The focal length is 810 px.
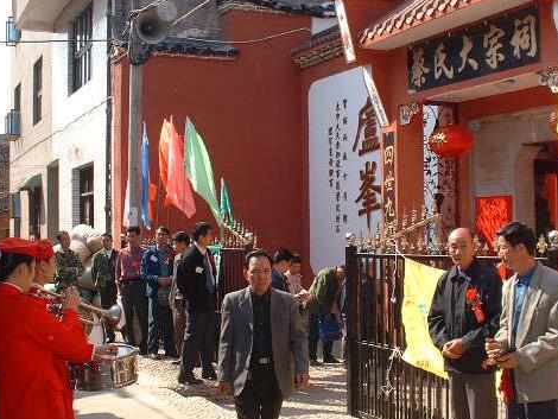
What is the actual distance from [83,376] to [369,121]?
9.68m

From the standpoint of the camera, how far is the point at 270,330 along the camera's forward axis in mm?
5655

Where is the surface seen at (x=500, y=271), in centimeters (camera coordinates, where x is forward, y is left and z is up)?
(618, -169, -47)

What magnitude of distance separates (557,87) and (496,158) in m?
3.02

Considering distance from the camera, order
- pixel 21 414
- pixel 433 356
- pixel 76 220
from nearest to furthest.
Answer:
pixel 21 414 < pixel 433 356 < pixel 76 220

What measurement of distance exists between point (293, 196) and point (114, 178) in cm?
373

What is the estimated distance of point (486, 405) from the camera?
5.48 meters

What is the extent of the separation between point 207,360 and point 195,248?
1.32 m

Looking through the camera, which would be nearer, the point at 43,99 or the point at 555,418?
the point at 555,418

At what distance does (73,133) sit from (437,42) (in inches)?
490

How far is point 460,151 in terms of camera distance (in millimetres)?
10930

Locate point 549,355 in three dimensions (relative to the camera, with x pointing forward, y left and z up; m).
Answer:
(4.60, -1.54, -0.83)

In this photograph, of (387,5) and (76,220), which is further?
(76,220)

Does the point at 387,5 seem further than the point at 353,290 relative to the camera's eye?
Yes

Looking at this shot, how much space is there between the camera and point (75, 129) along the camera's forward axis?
20.1 meters

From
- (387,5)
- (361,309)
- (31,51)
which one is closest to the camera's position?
(361,309)

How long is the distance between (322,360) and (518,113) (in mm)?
4405

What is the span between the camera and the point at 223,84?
16.3m

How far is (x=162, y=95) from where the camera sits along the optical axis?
617 inches

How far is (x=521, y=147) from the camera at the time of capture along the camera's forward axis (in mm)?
11201

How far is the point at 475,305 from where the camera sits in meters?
5.40

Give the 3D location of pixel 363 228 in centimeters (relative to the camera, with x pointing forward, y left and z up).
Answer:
(1377, -144, -32)

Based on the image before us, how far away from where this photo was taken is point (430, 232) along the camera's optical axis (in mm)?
11210
